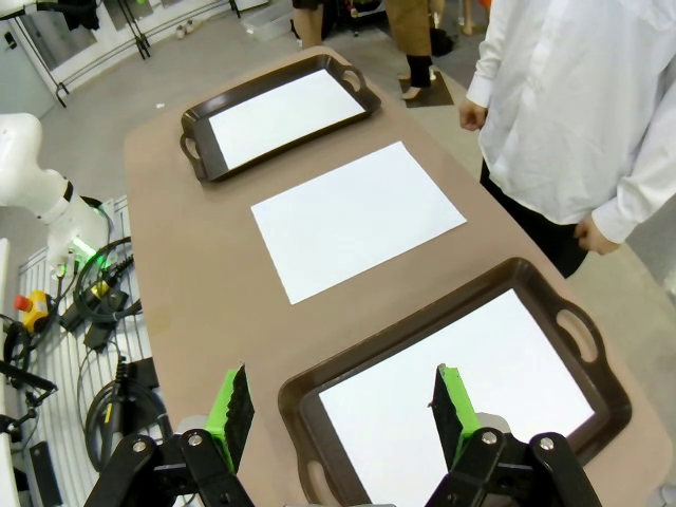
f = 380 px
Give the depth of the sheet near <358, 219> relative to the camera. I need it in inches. That's 23.6 inches.
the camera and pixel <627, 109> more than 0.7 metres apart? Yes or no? No
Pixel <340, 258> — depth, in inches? 22.4 inches, roughly.
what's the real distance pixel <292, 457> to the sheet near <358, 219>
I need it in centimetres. Around 36.6 centimetres, point to point.
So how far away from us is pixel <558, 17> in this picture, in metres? Roughly 0.411 metres from the viewpoint.
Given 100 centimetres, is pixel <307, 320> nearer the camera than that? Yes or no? Yes
